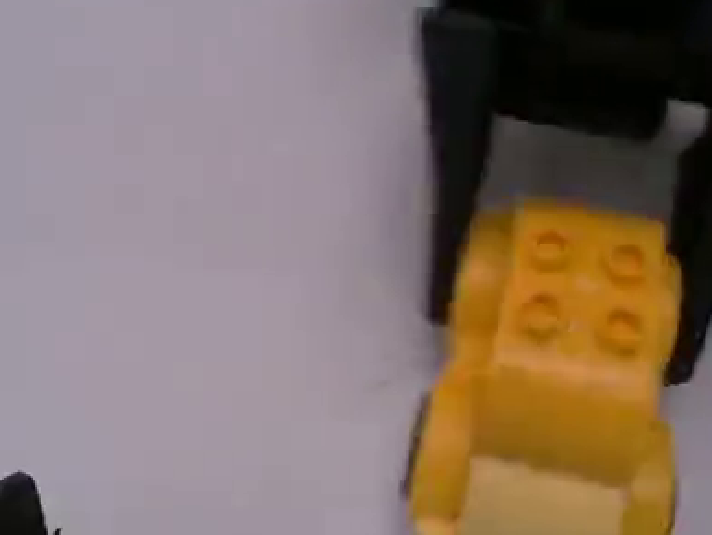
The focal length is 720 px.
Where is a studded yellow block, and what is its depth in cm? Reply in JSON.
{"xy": [541, 482], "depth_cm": 17.0}
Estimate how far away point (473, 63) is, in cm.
18.3
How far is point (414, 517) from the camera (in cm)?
17.7
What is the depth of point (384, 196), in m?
0.259
